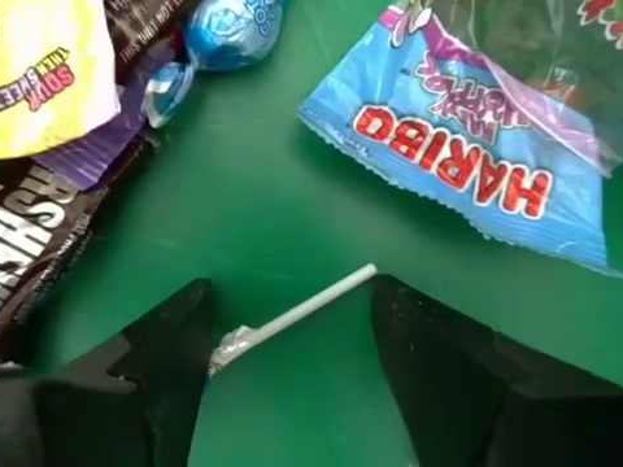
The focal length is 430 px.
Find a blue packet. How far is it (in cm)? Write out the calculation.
Pixel: (413, 109)
Edge pixels: (348, 55), (601, 229)
Apparent size = sqrt((601 - 348)^2 + (229 - 55)^2) = 307 px
Real size ≈ 6.8 cm
Depth = focal length * real size / apparent size = 430 * 6.8 / 307 = 9.5 cm
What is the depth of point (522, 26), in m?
0.093
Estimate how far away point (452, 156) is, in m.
0.096
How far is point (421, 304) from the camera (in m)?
0.087
